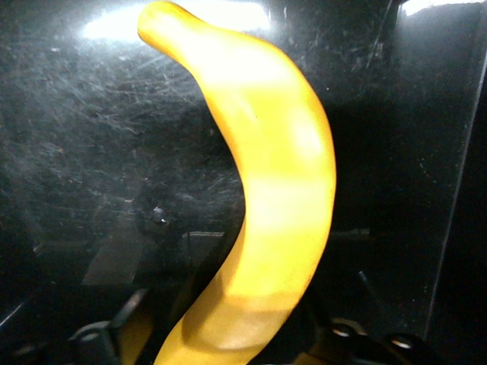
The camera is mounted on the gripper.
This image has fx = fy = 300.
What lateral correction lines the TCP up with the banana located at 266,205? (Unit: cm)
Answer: right by 1.8 cm
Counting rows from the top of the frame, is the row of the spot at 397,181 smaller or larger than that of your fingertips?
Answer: smaller
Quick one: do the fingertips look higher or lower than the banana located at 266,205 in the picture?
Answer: lower
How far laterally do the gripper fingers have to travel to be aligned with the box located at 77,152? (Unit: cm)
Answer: left by 6.9 cm
